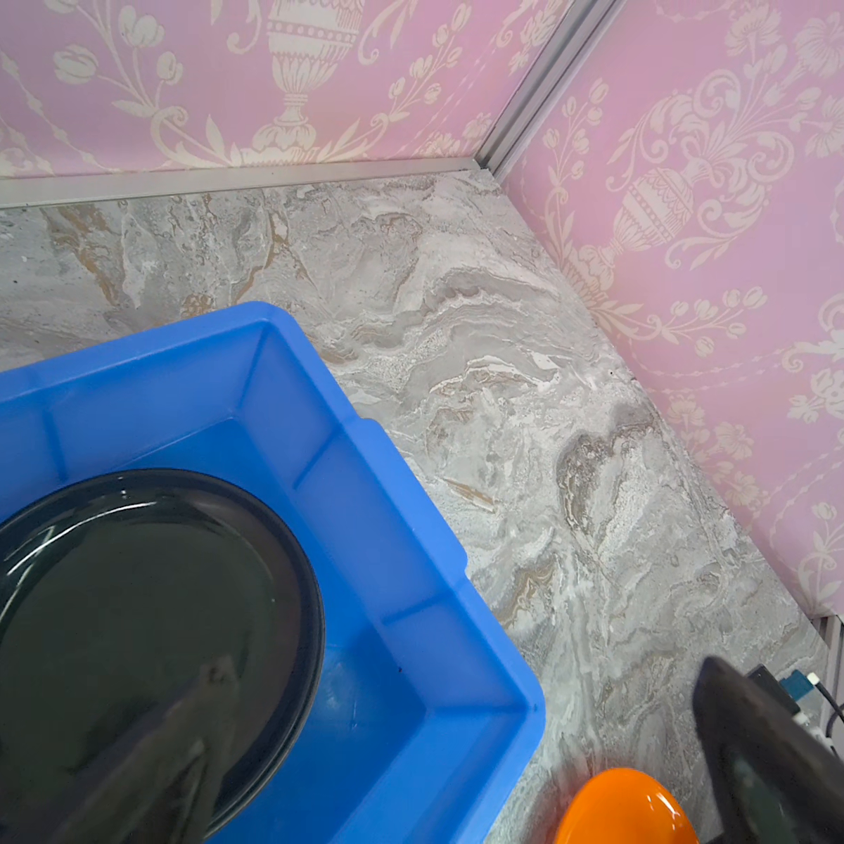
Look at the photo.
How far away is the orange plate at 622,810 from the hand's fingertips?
33 cm, roughly.
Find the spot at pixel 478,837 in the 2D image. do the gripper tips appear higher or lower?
The gripper tips are higher in the 2D image.
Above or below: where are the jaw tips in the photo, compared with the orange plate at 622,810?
In the photo, the jaw tips are above the orange plate at 622,810.
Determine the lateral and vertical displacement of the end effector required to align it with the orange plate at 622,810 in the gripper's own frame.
Go 11 cm right and 29 cm down.
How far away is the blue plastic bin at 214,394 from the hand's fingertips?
23 cm, roughly.
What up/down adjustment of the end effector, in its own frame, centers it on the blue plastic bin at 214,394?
You'd move 2 cm down.
